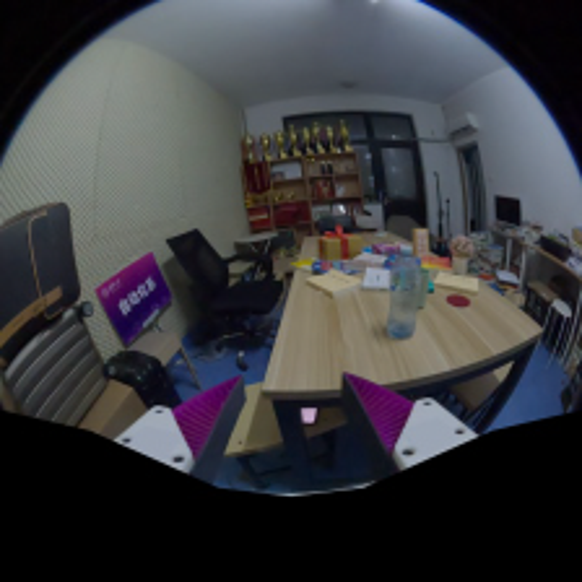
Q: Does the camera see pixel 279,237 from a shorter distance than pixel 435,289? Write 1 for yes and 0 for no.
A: 0
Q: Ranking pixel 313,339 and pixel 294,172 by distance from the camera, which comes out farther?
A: pixel 294,172
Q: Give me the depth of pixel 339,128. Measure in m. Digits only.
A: 2.98
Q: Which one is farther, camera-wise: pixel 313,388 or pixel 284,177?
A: pixel 284,177
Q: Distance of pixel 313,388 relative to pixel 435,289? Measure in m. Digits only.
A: 0.61
